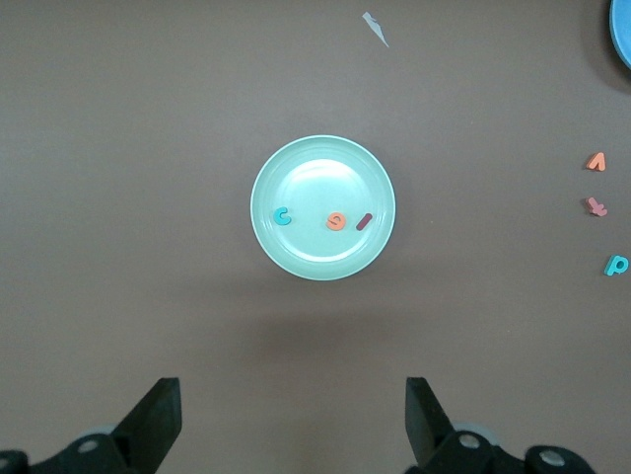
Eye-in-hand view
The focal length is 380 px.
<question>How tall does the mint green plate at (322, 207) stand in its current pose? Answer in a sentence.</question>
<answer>Its top is 21mm up.</answer>
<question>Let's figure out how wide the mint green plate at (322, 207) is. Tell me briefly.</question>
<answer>Best guess: 196mm.</answer>
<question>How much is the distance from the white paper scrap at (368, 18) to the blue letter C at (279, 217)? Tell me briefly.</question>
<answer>Approximately 296mm.</answer>
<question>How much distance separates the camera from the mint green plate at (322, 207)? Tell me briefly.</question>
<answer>Around 539mm.</answer>
